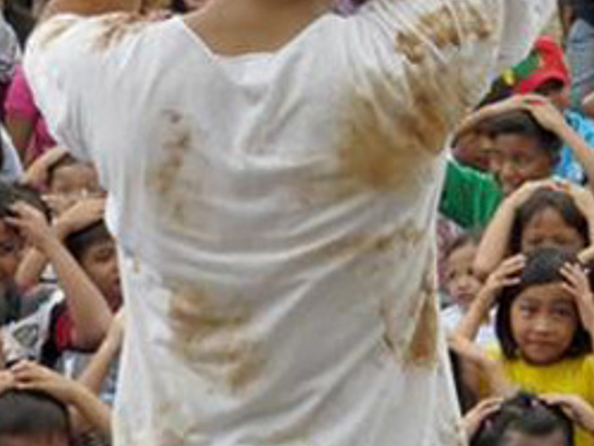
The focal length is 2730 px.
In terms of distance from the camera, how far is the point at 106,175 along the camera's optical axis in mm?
3127

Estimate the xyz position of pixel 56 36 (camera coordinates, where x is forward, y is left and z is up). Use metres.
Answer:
(3.21, 0.28, 0.22)

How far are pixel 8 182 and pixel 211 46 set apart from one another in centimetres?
374

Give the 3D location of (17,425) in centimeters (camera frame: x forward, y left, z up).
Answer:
(525, 53, -39)

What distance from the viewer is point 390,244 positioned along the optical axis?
303 cm

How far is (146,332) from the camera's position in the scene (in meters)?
3.13

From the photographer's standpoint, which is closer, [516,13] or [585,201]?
[516,13]

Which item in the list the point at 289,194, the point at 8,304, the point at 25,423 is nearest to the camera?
the point at 289,194

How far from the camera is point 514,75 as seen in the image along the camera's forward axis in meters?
8.78

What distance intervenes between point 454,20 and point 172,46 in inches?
12.4

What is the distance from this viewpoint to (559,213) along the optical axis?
262 inches

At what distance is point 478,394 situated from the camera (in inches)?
236

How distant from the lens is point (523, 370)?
6194 millimetres

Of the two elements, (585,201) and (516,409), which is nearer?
(516,409)

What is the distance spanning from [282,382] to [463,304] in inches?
145

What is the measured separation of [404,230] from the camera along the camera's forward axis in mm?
3043

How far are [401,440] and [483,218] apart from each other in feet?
14.4

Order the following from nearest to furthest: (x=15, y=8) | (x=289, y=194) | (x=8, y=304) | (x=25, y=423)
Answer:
(x=289, y=194) → (x=25, y=423) → (x=8, y=304) → (x=15, y=8)

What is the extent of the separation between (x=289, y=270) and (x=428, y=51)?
29cm

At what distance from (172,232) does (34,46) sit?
332mm

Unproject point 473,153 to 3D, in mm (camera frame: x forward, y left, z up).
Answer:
(7638, -495, 194)

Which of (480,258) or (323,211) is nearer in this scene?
(323,211)

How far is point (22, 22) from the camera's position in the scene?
36.7 ft
